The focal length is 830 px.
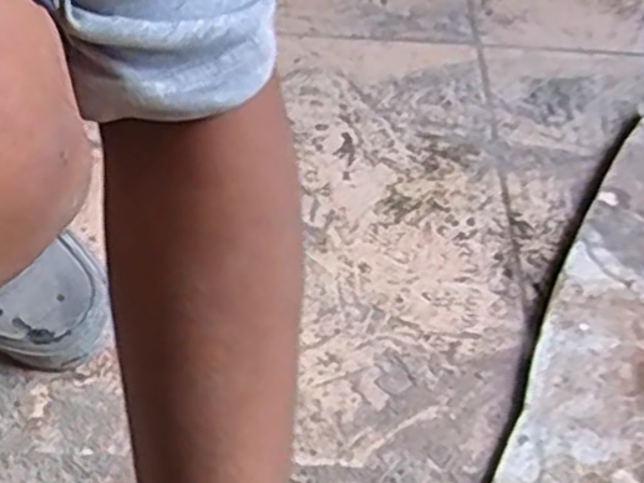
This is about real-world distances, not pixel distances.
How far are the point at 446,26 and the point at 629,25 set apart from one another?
6.73 inches

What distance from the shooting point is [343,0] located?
79.5 cm

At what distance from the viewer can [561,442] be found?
587 millimetres

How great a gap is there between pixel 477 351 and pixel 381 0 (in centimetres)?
35.9

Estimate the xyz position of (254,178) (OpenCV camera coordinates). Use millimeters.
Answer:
(-25, -23, 306)

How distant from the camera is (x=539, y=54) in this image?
790mm

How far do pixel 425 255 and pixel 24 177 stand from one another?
1.620ft

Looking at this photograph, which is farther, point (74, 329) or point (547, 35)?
point (547, 35)

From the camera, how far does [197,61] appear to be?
0.29 metres

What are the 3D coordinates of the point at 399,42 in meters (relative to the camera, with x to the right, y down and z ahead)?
(0.067, -0.180, 0.779)

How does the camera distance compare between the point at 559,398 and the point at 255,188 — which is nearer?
the point at 255,188

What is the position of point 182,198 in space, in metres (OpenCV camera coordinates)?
(-0.051, -0.016, 0.299)

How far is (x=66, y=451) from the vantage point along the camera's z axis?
1.728 ft

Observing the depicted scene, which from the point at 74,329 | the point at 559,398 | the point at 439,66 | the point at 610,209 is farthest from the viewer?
the point at 439,66

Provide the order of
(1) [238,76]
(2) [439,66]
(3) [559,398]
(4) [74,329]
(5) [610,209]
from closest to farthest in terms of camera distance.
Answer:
(1) [238,76], (4) [74,329], (3) [559,398], (5) [610,209], (2) [439,66]

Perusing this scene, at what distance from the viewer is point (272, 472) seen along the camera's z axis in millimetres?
318

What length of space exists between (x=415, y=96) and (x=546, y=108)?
0.365 feet

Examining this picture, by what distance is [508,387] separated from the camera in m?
0.61

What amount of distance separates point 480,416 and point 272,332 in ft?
1.05

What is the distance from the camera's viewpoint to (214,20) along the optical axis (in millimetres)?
275

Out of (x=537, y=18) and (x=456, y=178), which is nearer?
(x=456, y=178)

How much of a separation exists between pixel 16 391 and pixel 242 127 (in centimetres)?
33.2

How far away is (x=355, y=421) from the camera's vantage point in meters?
0.58
